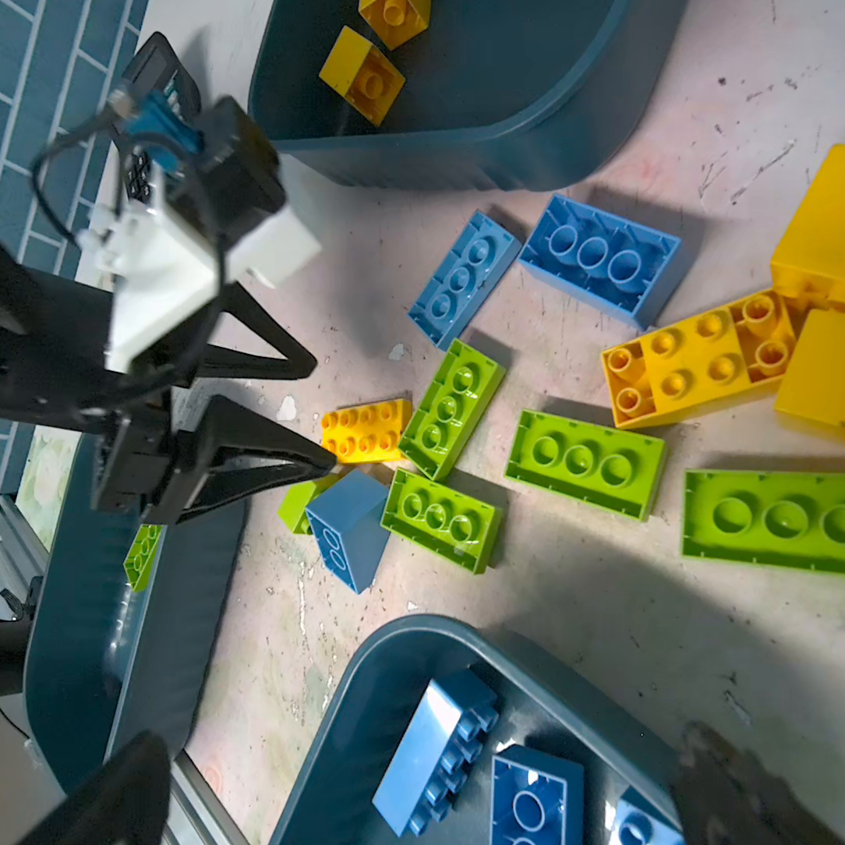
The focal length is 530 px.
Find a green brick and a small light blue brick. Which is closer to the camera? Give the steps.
Green brick: at (833, 525), depth ~ 17.3 cm
Small light blue brick: at (454, 716), depth ~ 21.4 cm
Depths: 17.3 < 21.4
Closer to the camera: green brick
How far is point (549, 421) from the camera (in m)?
0.238
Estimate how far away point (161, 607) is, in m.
0.333
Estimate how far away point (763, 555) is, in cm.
18.3
